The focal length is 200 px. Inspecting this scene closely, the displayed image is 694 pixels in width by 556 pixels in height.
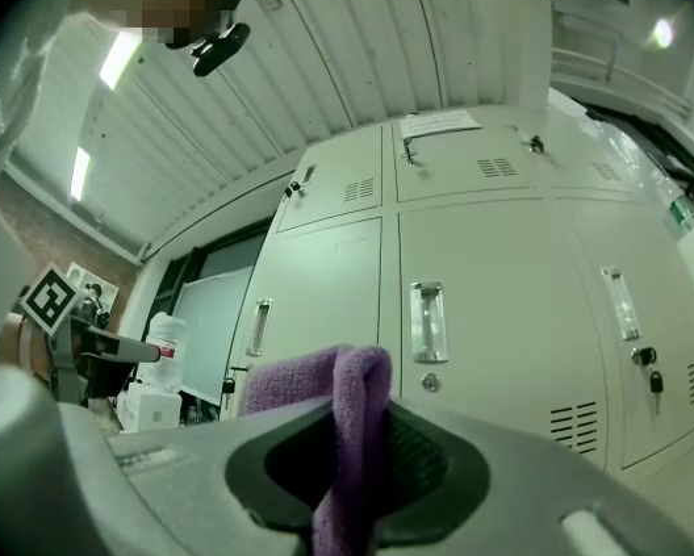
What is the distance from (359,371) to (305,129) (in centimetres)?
205.1

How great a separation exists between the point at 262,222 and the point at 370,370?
238.7 cm

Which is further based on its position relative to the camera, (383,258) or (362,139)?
(362,139)

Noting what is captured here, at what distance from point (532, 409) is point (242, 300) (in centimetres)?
196.7

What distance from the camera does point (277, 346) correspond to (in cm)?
31.1

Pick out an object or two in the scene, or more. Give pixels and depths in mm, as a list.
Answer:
- doors (505, 313): 200 mm
- cloth (346, 406): 75 mm

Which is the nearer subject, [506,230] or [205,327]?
[506,230]

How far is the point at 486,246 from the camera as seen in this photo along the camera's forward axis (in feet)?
0.82

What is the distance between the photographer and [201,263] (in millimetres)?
2699

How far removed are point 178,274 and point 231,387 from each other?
371.0 cm

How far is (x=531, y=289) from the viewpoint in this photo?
19.7 cm

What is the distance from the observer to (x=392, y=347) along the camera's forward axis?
239 millimetres

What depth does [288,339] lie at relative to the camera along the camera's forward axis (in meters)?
0.31

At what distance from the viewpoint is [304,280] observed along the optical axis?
35.8 centimetres

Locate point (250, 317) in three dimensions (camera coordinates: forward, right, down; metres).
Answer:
(0.371, -0.192, 0.075)

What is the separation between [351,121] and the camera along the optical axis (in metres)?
1.46

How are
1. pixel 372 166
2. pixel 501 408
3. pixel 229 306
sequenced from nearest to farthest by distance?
1. pixel 501 408
2. pixel 372 166
3. pixel 229 306

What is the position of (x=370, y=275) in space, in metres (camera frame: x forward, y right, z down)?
(0.307, 0.036, -0.004)
